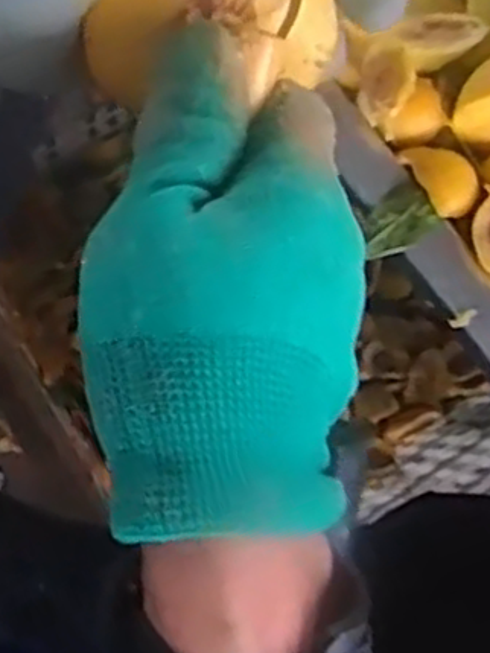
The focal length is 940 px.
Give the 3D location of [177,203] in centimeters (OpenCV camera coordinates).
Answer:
(-1.6, -2.8, 21.5)

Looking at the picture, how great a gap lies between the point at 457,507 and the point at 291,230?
0.903 ft

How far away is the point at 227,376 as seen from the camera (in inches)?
8.17

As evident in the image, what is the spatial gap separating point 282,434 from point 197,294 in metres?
0.04

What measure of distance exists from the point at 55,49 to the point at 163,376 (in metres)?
0.10

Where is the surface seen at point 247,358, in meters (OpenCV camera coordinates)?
(0.000, 0.006, 0.210)

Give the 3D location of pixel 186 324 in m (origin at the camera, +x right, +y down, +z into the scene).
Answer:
(-0.013, -0.001, 0.206)

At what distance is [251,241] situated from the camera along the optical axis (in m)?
0.21

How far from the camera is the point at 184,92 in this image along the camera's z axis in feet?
0.74

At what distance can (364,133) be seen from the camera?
35.2 centimetres

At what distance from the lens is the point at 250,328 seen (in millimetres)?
211

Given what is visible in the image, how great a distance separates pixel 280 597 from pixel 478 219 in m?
0.18

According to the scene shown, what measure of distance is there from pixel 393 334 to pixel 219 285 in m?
0.57

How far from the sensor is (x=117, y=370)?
212mm

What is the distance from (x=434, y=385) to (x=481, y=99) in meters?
0.46

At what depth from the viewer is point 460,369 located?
0.78 m

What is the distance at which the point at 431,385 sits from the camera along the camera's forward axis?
764 mm

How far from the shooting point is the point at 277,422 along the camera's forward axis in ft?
0.69
